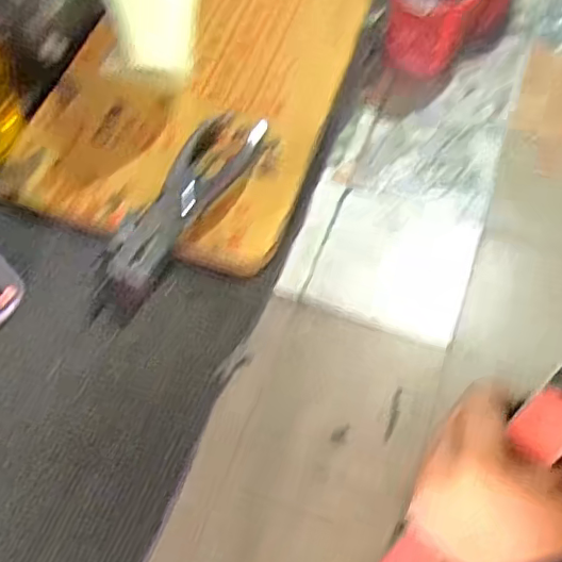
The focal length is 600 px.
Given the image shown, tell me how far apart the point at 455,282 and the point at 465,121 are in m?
0.556

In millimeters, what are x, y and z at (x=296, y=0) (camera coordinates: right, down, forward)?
(15, -281, 603)

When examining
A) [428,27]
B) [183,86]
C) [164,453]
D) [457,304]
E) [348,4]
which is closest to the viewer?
[164,453]

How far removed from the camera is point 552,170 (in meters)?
1.893

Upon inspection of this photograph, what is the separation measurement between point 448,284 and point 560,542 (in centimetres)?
147.1

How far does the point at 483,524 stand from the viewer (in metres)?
0.331

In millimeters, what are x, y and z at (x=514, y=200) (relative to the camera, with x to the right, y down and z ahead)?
(713, -245, 1835)

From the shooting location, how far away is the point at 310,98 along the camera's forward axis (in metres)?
0.550

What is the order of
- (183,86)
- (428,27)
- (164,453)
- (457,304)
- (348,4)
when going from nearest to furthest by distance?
(164,453) < (183,86) < (348,4) < (457,304) < (428,27)

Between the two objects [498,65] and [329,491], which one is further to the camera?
[498,65]

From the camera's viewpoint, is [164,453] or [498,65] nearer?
[164,453]

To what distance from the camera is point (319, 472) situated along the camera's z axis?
144.3cm

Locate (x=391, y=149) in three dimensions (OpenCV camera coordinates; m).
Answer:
(0.341, -0.407, 1.861)

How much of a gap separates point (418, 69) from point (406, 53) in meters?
0.069

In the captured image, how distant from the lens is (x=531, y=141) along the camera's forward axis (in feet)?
6.355

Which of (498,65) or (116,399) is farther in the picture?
(498,65)

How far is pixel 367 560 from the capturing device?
1393 mm

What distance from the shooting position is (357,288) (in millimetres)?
1688

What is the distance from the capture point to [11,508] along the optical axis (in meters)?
0.378

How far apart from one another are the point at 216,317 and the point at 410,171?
1.510 meters

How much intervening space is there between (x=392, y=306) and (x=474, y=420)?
1.356 meters

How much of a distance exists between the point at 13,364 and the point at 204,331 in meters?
0.135

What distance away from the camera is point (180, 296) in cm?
45.2
